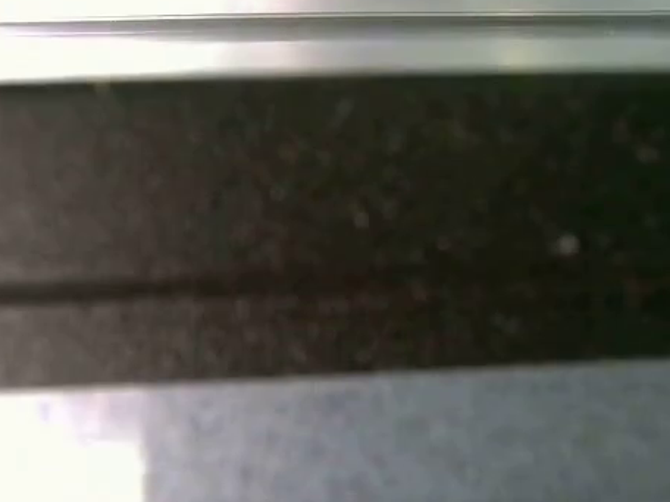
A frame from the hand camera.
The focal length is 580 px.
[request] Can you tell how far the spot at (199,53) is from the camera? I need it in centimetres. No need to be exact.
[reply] 21 cm from the camera.
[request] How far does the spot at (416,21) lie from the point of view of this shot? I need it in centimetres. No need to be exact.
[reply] About 21 cm.
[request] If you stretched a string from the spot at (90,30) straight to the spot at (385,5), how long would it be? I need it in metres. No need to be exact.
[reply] The distance is about 0.10 m.
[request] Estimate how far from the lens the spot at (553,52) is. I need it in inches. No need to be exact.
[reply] I'd estimate 8 in.
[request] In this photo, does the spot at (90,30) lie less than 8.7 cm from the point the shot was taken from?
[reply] no
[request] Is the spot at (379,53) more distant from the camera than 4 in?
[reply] yes
